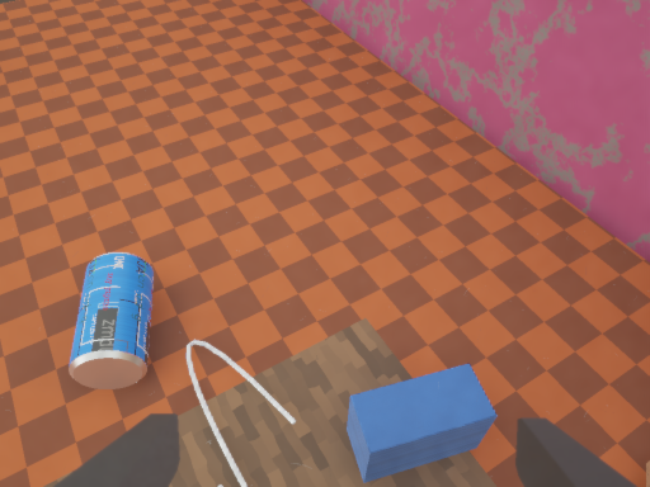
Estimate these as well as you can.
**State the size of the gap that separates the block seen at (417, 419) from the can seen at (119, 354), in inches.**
~7.5 inches

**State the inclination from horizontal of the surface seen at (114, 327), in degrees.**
~21 degrees

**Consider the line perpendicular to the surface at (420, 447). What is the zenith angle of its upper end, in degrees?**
~90 degrees

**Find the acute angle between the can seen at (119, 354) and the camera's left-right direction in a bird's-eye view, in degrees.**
~80 degrees

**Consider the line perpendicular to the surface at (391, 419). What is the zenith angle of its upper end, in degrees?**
~0 degrees

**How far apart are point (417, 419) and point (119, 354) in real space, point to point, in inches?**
~10.2 inches

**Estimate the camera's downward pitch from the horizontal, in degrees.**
~48 degrees

